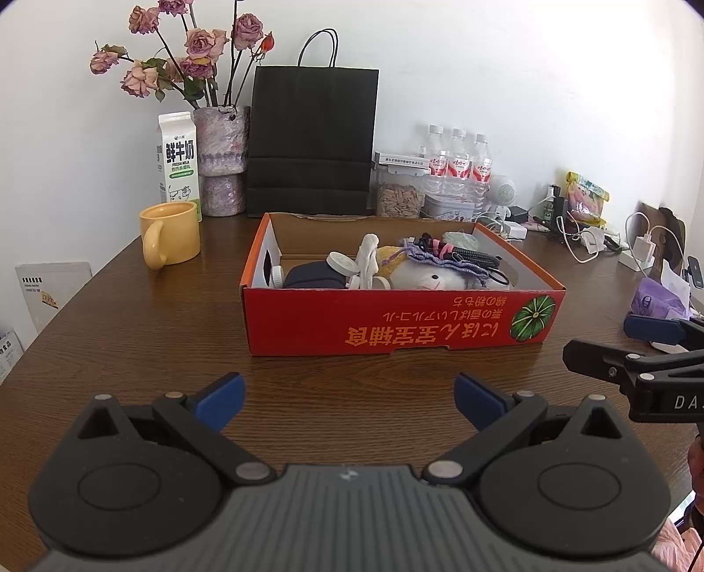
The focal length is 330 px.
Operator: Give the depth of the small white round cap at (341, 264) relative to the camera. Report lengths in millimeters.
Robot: 355 millimeters
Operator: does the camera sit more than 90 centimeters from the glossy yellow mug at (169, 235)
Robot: no
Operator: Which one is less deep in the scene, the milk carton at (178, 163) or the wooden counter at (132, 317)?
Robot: the wooden counter
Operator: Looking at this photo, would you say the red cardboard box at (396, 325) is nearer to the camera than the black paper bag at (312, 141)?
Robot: yes
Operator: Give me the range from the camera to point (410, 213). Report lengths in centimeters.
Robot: 68.1 centimeters
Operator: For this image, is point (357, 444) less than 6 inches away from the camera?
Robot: no
